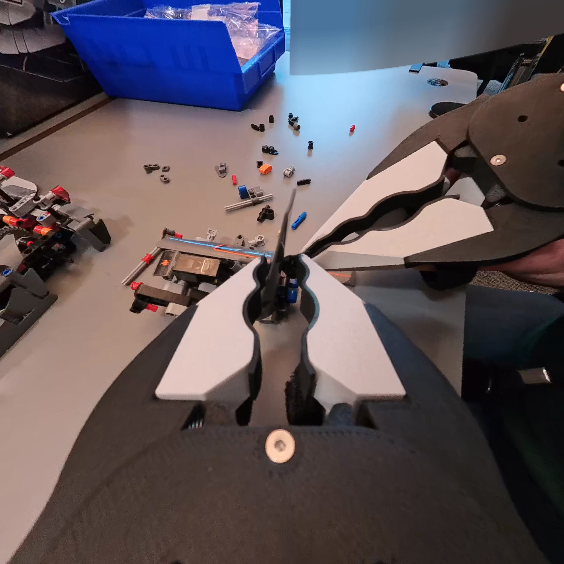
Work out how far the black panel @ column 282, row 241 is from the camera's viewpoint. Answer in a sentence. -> The black panel @ column 282, row 241 sits 14.4 cm from the camera.
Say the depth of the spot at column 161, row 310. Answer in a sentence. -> In camera coordinates, the spot at column 161, row 310 has a depth of 19.6 cm.
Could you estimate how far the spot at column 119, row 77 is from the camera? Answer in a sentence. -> The depth of the spot at column 119, row 77 is 39.3 cm.
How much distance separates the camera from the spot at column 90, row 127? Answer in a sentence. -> The distance from the camera to the spot at column 90, row 127 is 36.9 cm.
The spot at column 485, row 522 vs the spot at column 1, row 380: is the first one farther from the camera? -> No
